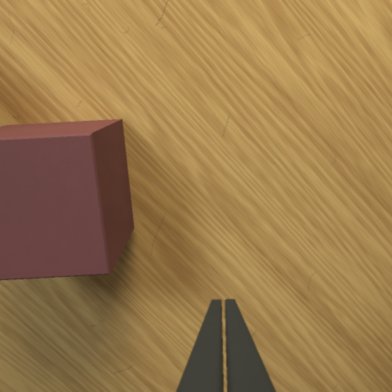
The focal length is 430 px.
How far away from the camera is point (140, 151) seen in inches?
8.58

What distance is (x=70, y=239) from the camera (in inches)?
6.72

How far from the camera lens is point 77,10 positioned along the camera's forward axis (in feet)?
0.661

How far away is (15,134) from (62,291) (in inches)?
4.06

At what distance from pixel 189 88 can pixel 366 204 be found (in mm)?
109

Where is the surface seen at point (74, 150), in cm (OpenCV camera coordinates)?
(-4.5, -1.7, 16.1)

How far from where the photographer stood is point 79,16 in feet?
0.664

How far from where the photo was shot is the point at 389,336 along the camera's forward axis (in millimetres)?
241

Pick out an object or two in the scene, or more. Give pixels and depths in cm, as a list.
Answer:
- cube [40, 198]: 16.7 cm

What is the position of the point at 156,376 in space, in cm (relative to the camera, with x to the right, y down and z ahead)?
(-2.3, 10.6, 25.3)

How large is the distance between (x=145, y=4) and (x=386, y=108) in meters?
0.126

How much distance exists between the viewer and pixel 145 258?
23.3 cm

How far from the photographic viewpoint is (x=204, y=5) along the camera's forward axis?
7.82 inches

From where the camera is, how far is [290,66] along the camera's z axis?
8.04 inches
